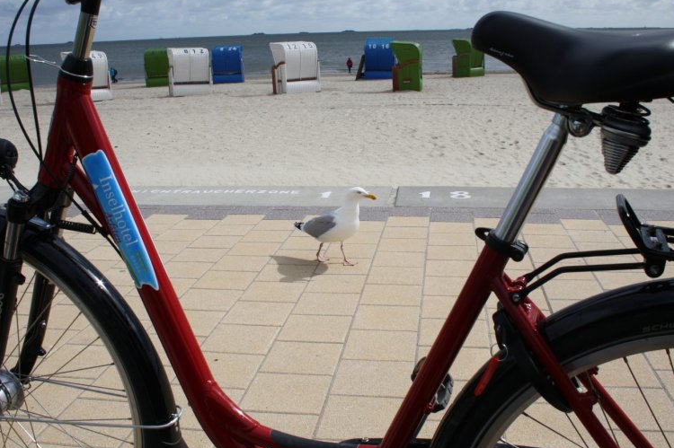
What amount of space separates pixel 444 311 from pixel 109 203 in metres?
2.42

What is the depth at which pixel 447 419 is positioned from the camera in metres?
1.57

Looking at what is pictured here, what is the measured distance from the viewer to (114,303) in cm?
182

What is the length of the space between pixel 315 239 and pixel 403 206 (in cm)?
121

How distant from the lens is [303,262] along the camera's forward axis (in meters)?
4.69

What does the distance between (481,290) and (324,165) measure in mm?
7549

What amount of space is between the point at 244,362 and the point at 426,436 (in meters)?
1.05

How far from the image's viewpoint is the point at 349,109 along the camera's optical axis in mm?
15149

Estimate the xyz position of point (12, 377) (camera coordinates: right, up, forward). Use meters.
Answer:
(-0.96, -0.45, 2.05)

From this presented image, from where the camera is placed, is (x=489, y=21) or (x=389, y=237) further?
(x=389, y=237)

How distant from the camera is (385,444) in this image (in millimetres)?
1703

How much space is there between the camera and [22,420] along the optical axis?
6.53ft

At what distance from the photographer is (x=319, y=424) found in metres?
2.78

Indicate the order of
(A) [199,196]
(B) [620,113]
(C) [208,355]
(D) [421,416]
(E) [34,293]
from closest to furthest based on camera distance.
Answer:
(B) [620,113] → (D) [421,416] → (E) [34,293] → (C) [208,355] → (A) [199,196]

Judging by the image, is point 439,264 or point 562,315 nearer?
point 562,315

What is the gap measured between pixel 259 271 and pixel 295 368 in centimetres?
136

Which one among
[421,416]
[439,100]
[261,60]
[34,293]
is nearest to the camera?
[421,416]

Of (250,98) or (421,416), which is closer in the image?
(421,416)

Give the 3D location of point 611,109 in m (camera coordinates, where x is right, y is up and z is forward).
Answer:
(0.51, 0.22, 1.30)

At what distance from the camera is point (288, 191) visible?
254 inches

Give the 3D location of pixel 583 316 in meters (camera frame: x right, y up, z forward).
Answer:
(0.50, -0.19, 1.41)

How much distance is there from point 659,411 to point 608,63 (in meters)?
2.00

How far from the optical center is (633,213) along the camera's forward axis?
138 cm
